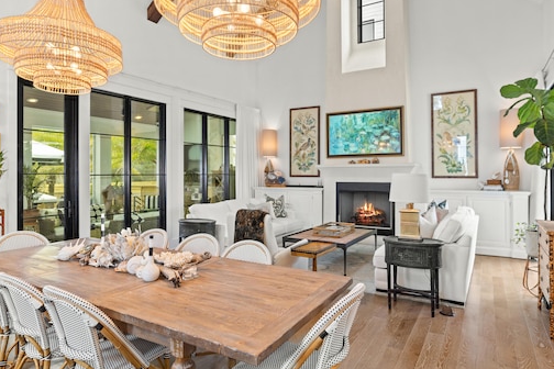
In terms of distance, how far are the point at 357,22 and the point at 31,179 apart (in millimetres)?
6248

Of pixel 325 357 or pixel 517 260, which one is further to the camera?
pixel 517 260

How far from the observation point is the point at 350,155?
23.5ft

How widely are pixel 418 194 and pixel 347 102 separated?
3945 mm

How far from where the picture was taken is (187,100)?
676 centimetres

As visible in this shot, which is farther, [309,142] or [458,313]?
[309,142]

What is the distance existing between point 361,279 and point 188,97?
4.41m

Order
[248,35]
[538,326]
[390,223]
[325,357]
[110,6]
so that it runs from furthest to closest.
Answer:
[390,223]
[110,6]
[538,326]
[248,35]
[325,357]

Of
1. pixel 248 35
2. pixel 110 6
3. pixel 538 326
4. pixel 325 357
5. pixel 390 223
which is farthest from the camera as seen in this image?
pixel 390 223

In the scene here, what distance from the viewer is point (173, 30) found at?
647 centimetres

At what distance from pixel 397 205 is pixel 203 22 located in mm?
5320

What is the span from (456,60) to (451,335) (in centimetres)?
511

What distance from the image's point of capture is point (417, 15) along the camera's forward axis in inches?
267

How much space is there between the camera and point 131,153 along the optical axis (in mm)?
5867

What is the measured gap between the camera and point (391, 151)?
6.75 meters

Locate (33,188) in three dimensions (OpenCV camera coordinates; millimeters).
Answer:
(-3033, 45, 4588)

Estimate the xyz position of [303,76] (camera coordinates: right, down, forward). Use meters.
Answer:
(0.59, -2.38, 8.08)

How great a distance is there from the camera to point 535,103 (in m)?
3.53

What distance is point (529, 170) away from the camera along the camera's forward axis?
235 inches

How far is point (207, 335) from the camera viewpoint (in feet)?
4.75

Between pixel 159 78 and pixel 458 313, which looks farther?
pixel 159 78

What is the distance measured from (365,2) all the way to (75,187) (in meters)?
6.19

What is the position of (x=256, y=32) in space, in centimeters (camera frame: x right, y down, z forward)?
(-12, -92, 220)
